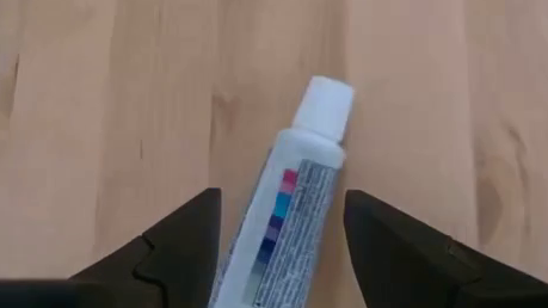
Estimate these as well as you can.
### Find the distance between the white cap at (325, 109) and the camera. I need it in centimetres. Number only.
12.3

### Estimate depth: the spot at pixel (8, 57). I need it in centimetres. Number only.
16.6

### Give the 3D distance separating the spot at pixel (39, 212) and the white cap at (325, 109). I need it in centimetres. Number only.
12.1

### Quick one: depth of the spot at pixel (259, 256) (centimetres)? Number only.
12.5

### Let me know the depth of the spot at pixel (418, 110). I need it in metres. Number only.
0.135

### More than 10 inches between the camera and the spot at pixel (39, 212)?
No.

